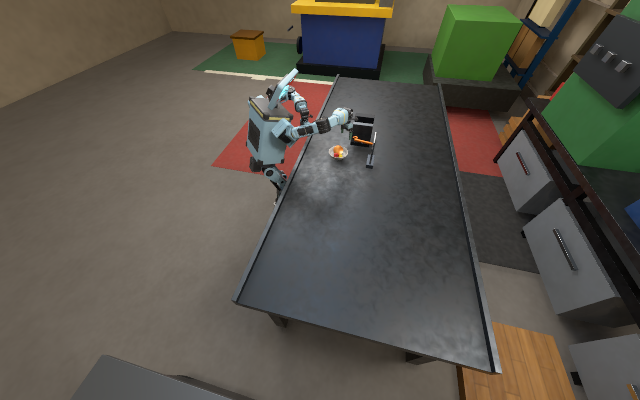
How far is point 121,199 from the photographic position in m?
2.956

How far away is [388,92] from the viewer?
2.829 metres

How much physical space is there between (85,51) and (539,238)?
31.686 ft

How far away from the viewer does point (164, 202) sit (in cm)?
291.7

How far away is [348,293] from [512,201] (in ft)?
8.858

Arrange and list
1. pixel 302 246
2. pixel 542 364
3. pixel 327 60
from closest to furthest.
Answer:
pixel 302 246 → pixel 542 364 → pixel 327 60

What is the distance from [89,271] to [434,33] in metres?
8.589

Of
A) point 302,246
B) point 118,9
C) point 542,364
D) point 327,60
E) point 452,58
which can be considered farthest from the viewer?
point 118,9

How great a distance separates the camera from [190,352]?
1.880 metres

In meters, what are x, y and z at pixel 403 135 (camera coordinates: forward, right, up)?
(2.245, 0.829, 0.641)

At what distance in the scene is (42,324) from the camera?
6.642 feet

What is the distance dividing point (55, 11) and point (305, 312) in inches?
331.81

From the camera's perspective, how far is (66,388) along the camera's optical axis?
1.740 meters

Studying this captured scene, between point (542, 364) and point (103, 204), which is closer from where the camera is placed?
point (542, 364)

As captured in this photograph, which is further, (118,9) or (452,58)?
(118,9)

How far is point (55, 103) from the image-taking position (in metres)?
4.621

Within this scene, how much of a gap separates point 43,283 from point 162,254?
1102 mm

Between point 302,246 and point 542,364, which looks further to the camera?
point 542,364

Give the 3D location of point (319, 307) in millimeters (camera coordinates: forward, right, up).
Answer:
(1236, -3, -588)

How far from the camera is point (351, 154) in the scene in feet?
6.774

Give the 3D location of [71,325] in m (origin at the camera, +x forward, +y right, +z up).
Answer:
(2.017, -2.218, -1.120)

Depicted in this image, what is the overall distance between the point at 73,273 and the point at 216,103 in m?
3.535

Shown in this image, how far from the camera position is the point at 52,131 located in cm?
397.5
